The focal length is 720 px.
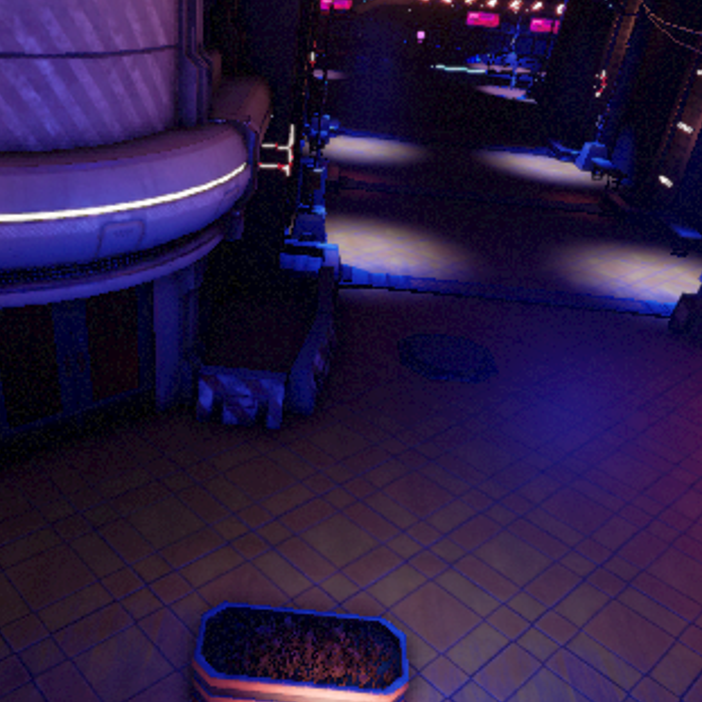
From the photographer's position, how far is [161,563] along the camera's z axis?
9202mm

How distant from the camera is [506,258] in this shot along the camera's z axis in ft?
71.3

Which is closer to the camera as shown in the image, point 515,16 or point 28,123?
point 28,123

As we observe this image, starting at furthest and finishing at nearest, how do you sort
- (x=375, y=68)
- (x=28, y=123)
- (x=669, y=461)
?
(x=375, y=68) > (x=669, y=461) > (x=28, y=123)

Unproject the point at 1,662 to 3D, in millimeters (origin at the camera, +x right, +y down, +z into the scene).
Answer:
(-3972, 3537, 7474)

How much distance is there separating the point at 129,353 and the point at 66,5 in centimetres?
511

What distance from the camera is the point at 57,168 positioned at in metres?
8.19

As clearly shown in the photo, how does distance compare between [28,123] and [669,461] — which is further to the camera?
[669,461]

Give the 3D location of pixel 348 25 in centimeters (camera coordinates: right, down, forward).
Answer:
(-62, -2547, 6180)

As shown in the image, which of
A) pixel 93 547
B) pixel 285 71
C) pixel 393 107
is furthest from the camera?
pixel 393 107

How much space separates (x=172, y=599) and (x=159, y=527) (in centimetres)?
139

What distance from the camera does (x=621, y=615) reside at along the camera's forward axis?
9602 millimetres

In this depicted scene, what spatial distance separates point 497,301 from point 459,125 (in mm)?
22514

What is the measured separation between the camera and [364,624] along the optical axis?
7.83m

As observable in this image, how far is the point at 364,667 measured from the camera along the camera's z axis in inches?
287

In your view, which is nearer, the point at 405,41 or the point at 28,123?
the point at 28,123

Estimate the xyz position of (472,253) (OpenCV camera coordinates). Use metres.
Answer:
(3.38, -2.62, 21.75)

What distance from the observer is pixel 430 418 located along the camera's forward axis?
13384 millimetres

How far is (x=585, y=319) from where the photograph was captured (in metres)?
18.4

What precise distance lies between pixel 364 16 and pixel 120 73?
57109 millimetres

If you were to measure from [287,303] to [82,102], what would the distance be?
8.70 meters

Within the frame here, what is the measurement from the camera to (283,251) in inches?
765

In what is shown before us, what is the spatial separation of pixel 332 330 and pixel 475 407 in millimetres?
3232
